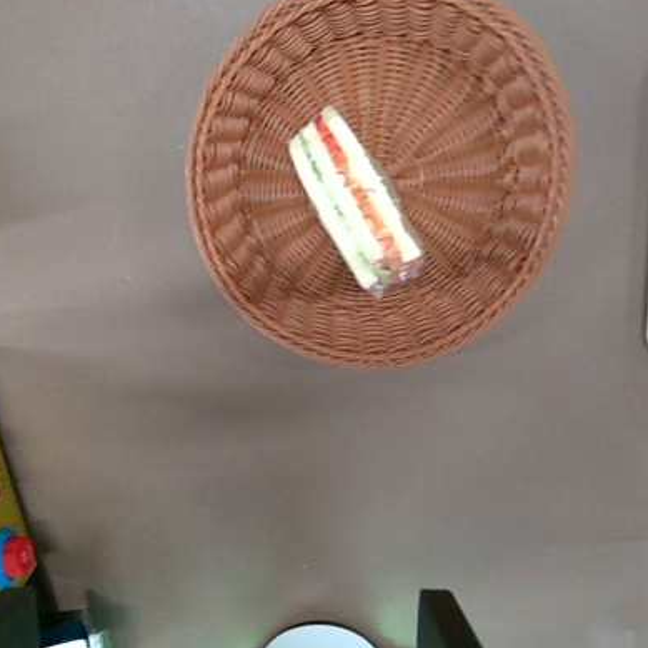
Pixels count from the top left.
The basket located at (245, 232): which way does the sandwich have to move to get there, right or left?
left

Which vertical direction in image space increases the gripper's clearance from the basket located at (245, 232)?
down

